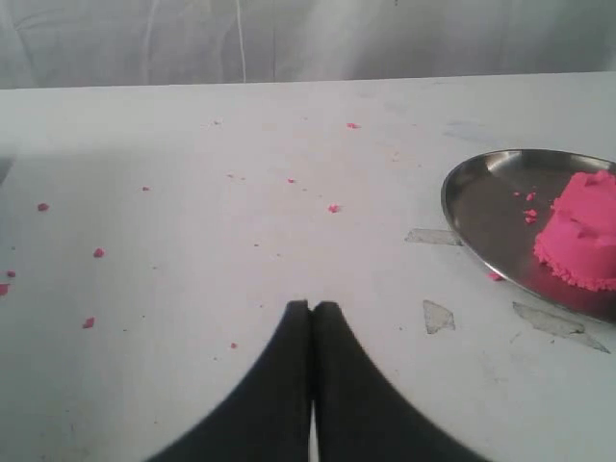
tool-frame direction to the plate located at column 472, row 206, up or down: down
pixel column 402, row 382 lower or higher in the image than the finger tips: lower
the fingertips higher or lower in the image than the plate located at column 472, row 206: lower
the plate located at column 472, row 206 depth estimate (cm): 42.5
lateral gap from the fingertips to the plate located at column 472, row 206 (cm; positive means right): 14.6
